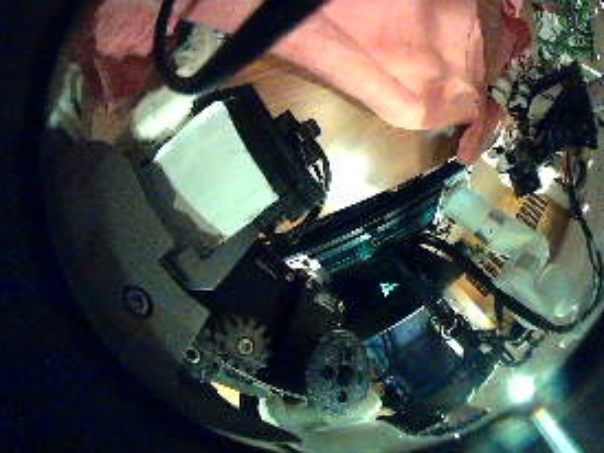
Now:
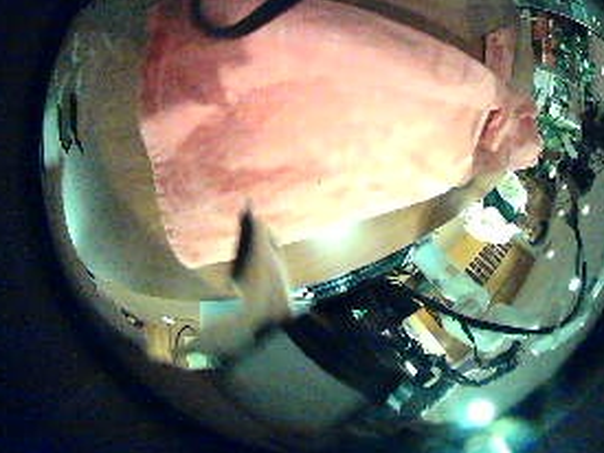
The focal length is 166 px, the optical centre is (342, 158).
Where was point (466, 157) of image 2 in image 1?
[460, 4]
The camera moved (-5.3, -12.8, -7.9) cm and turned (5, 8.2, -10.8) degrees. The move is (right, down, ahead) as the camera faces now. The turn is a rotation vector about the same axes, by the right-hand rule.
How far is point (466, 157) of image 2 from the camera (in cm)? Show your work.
Match in image 1: (460, 4)
Lens distortion: too large to triangulate
Depth ≈ 21.8 cm
